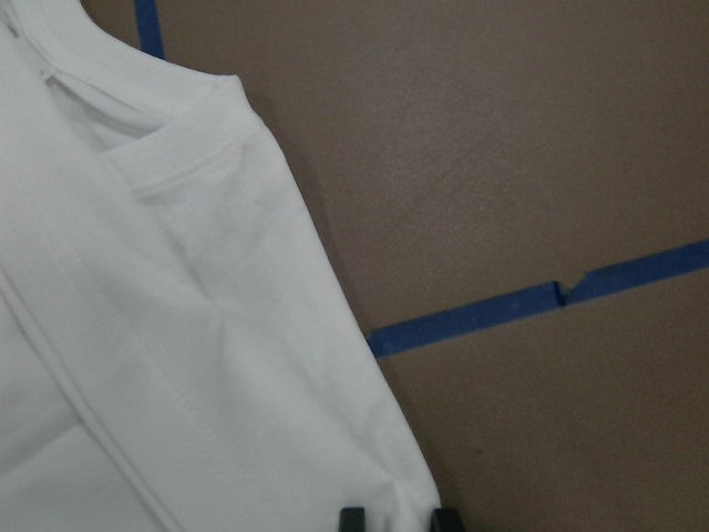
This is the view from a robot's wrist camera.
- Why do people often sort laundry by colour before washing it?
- To stop dyes from running onto lighter clothes.
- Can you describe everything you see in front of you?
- I see a white garment lying partly folded on a flat brown surface, filling the left side of my view. Strips of blue tape are stuck to the surface, and two small dark tips show at the bottom edge, probably my gripper's fingers. The picture is rather dim.
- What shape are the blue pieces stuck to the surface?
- They are long, narrow, straight strips.
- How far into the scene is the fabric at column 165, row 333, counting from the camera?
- 6.9 in
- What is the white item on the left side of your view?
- It looks like a white cloth garment, probably a T-shirt, lying folded over on the surface.
